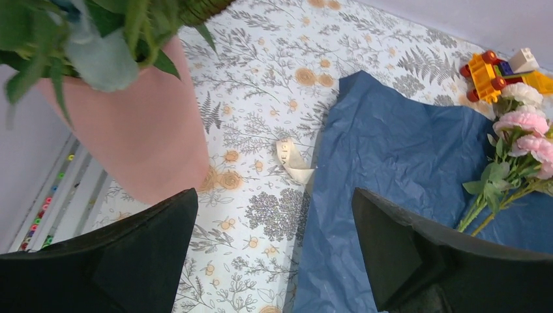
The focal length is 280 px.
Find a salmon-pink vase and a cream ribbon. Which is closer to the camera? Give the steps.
Salmon-pink vase: pixel (137, 124), depth ≈ 20.7 cm
Cream ribbon: pixel (291, 159), depth ≈ 45.6 cm
Compare the depths: 20.7 < 45.6
Closer: salmon-pink vase
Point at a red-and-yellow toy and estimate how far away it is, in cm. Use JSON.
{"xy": [492, 72], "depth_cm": 57.0}
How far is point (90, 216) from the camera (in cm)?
37.0
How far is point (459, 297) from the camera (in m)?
0.062
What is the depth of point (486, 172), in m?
0.499
